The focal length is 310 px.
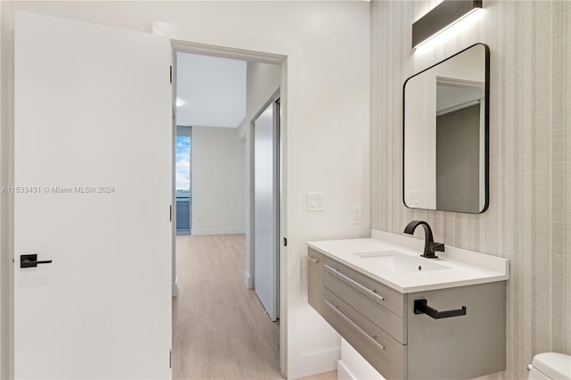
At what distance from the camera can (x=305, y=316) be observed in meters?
2.09

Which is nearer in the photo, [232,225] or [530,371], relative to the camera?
[530,371]

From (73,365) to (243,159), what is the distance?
693 cm

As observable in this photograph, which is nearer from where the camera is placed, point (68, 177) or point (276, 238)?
point (68, 177)

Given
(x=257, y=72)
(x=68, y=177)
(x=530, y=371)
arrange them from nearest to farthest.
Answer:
(x=530, y=371)
(x=68, y=177)
(x=257, y=72)

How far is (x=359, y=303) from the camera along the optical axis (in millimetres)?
1445

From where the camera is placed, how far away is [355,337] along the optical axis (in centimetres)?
146

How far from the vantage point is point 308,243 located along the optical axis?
202cm

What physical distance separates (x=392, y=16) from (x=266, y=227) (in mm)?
2128

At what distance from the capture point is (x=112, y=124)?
1.66 m

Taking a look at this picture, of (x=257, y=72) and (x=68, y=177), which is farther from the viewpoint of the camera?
(x=257, y=72)

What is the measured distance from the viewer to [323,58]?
6.93ft

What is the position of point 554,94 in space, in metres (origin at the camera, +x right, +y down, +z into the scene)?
(1.00, -0.36, 1.14)

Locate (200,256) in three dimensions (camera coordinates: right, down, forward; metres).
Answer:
(-1.56, 1.22, 5.61)

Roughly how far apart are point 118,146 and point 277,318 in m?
2.12

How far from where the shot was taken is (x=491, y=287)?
4.24ft

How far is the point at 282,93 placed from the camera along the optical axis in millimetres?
2107

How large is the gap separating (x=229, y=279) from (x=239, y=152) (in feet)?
15.4

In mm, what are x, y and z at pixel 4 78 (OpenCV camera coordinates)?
(-1432, -570, 1560)

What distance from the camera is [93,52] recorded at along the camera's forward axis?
63.7 inches

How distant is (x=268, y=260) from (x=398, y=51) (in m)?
2.13

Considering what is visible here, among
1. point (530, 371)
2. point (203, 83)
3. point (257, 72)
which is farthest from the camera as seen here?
point (203, 83)

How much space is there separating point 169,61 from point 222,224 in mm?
6722
